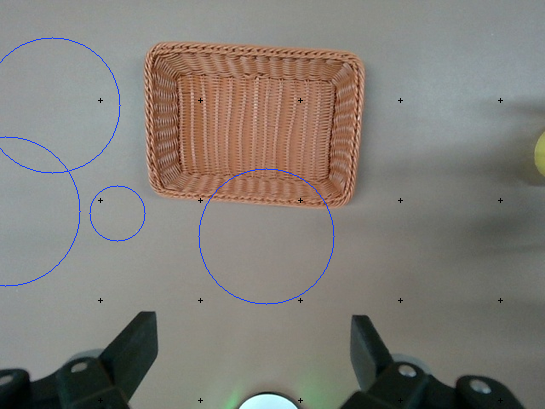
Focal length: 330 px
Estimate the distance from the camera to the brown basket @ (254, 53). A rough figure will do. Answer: 51 cm.
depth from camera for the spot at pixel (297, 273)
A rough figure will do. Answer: 65 cm.
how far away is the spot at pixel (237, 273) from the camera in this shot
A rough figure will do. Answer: 66 cm.
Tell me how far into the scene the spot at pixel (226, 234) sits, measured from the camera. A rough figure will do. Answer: 64 cm.
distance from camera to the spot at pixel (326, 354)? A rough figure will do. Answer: 69 cm.
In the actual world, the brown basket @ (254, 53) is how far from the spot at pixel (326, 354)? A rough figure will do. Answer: 59 cm.
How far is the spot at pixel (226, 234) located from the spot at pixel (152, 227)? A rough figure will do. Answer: 15 cm.
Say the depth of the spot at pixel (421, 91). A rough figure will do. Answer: 57 cm.
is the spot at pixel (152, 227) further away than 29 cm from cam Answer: Yes.
